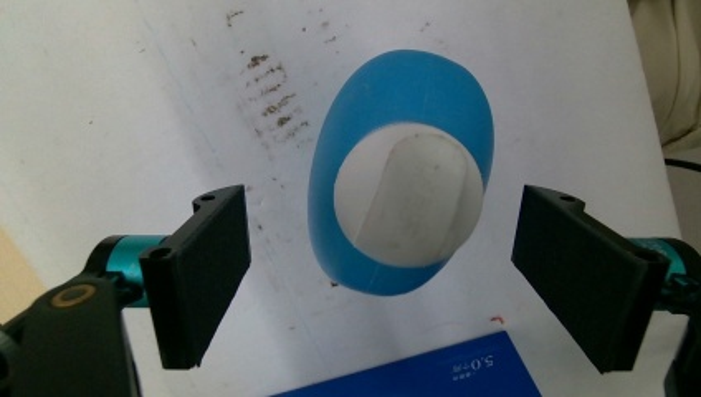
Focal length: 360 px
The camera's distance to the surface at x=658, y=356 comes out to 0.286 metres.
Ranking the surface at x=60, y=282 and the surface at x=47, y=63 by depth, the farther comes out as the surface at x=60, y=282.
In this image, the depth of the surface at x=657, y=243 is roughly 0.079 metres.
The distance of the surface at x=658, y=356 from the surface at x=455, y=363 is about 0.166 metres.
